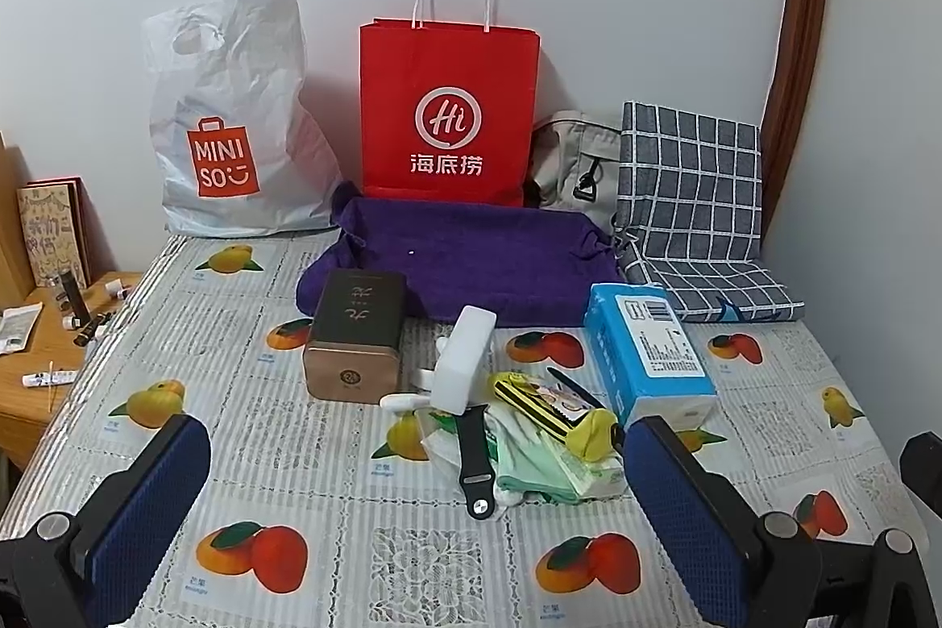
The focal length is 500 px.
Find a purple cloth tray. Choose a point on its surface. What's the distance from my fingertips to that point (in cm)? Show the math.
Where the fingertips would meet: pixel (417, 406), depth ~ 13.1 cm
Purple cloth tray: pixel (467, 258), depth ~ 62.5 cm
Ahead = object depth - fingertip depth = 62.5 - 13.1 = 49.4 cm
Right of the fingertips ~ 6.2 cm
Down from the fingertips ~ -5.9 cm
Distance = sqrt(ahead**2 + right**2 + down**2) = sqrt(49.4**2 + 6.2**2 + (-5.9)**2) = 50.1 cm
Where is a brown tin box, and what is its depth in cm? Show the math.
Position in the image: (356, 334)
Opposite edges: (310, 334), (401, 339)
Span in the image = sqrt((401 - 310)**2 + (339 - 334)**2) = 91 px
Actual span ~ 7.7 cm
Distance from the camera = focal length * actual span / span in the image = 500 * 7.7 / 91 = 42.3 cm
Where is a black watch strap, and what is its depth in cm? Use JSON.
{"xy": [474, 459], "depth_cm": 36.7}
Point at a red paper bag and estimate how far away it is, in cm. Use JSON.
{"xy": [450, 114], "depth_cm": 61.3}
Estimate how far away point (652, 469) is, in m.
0.09
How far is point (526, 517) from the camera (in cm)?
34.2
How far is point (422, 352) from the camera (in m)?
0.49
